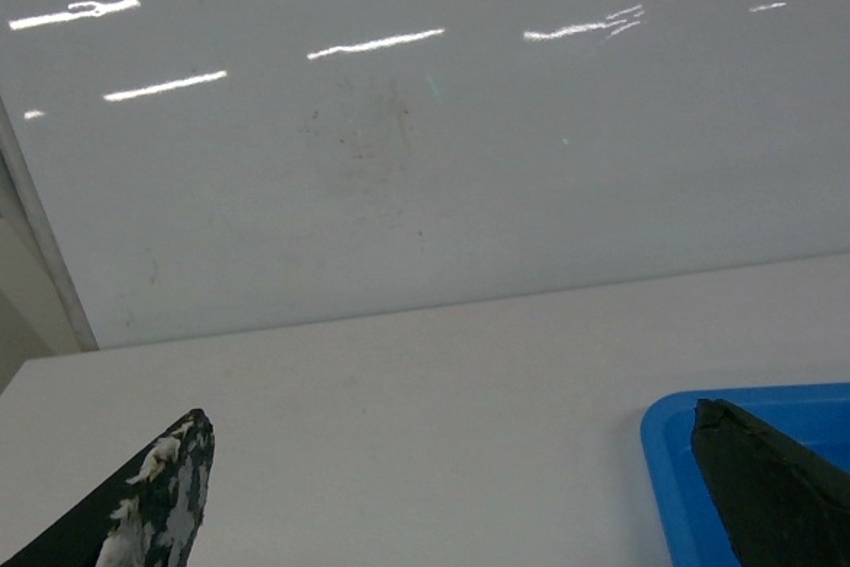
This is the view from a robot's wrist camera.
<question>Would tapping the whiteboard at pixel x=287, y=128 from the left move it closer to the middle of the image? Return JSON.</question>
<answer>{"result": "yes"}</answer>
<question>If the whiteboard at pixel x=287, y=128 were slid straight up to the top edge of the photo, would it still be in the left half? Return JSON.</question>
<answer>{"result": "yes"}</answer>
